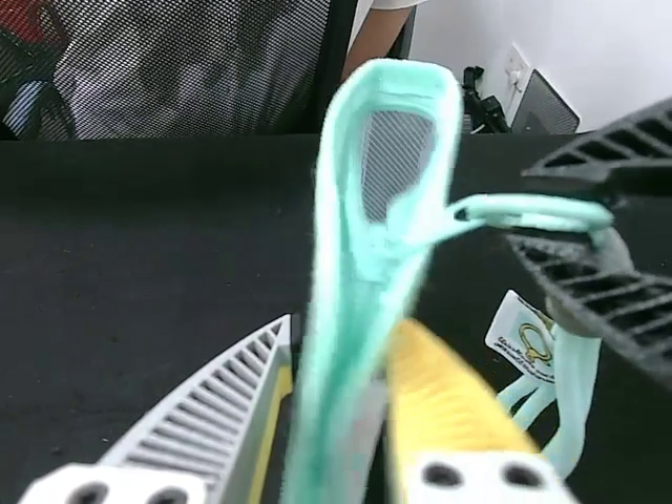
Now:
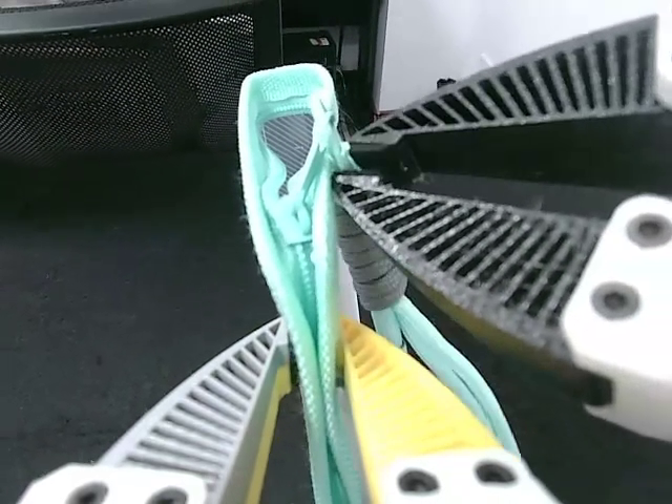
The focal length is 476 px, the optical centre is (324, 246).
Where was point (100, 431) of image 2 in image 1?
[113, 410]
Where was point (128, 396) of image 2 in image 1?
[143, 377]
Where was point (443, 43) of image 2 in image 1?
[473, 30]
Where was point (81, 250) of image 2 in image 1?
[101, 224]
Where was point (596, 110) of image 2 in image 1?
out of view
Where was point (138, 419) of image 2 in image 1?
[152, 401]
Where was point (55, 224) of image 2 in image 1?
[75, 195]
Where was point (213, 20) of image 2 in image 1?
out of view
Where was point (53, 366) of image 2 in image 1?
[68, 341]
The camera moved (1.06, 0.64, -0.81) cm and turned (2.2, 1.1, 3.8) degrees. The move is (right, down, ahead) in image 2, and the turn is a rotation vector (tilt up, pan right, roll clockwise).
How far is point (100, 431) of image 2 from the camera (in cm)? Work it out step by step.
In image 1: (113, 410)
Lens distortion: small
Without the rotation = (113, 410) rotated by (-2.2, -1.1, -3.8) degrees = (111, 447)
Shift in y = 447 - 431 = 16 px
Pixels from centre = 447 - 246 = 201 px
Depth = (focal length × move down - pixels from centre × move ahead) / shift = (476 × 0.64 - 201 × (-0.81)) / 16 = (304.64 - (-162.81)) / 16 = 467.45 / 16 = 29.2 cm
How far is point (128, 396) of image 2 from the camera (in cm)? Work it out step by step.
In image 1: (143, 377)
Lens distortion: small
Without the rotation = (143, 377) rotated by (-2.2, -1.1, -3.8) degrees = (140, 410)
Shift in y = 410 - 396 = 14 px
Pixels from centre = 410 - 246 = 164 px
Depth = (focal length × move down - pixels from centre × move ahead) / shift = (476 × 0.64 - 164 × (-0.81)) / 14 = (304.64 - (-132.84)) / 14 = 437.48 / 14 = 31.2 cm
